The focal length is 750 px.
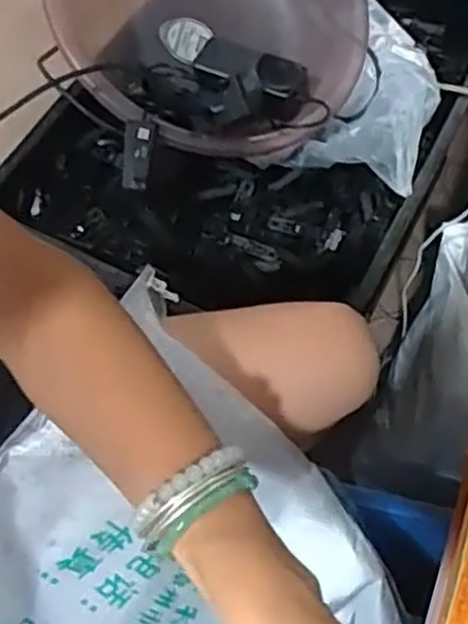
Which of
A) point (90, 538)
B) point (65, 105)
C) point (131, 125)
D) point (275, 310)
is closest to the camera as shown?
point (90, 538)

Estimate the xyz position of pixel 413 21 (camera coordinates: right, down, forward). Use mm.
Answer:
(245, -397, 988)

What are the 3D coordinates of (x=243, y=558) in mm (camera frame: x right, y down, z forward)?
(5, 103, 321)

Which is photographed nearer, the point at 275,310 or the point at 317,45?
the point at 275,310

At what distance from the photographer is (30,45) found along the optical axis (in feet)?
4.343

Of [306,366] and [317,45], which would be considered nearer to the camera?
[306,366]

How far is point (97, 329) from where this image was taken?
374mm

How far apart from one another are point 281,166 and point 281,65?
0.115 metres

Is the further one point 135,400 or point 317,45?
point 317,45

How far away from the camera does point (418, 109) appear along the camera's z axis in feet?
2.673

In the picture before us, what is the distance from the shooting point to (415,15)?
98.5 centimetres

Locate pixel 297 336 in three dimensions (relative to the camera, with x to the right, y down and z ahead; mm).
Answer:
(45, 17, 527)

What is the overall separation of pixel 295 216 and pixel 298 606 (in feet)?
1.860

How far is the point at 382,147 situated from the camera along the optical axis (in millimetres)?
811

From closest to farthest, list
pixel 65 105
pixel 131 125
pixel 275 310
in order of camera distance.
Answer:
pixel 275 310, pixel 131 125, pixel 65 105

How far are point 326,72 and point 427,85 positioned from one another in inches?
5.95

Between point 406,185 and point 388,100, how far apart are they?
11.8 cm

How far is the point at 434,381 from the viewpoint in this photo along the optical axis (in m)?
0.859

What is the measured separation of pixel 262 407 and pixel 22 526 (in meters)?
0.162

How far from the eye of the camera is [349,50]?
0.902m

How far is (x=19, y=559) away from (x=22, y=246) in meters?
0.197

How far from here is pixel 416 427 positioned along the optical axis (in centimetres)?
87.2

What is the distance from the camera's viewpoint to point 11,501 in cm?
43.8
